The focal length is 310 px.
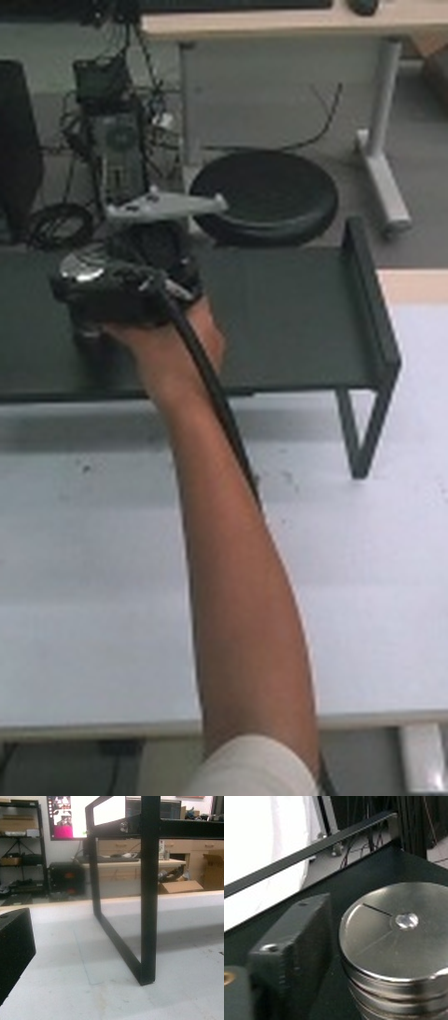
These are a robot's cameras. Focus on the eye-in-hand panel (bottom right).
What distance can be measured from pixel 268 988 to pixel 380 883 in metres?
0.180

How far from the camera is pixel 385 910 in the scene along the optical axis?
0.297ft

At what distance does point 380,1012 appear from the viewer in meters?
0.066

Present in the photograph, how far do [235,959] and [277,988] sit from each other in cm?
15.0

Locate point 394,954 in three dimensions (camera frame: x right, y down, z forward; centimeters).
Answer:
(1.5, 1.2, 7.7)

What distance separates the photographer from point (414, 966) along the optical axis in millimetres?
72

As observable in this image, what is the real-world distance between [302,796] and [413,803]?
0.692 m

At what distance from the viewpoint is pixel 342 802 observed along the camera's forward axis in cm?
187.1

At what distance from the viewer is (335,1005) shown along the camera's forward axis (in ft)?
0.544

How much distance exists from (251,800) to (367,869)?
1.470 metres

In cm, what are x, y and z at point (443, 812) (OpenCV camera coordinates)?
(63.8, -57.6, 174.3)

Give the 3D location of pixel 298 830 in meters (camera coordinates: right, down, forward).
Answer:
(-0.195, -0.423, 1.737)

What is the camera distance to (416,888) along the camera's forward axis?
7.8cm

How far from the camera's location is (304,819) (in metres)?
1.712

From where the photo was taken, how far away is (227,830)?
159.6 centimetres

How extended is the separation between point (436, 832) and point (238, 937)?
1.790 m

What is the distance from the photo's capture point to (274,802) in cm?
165.0

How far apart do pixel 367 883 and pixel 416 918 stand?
16.2 cm
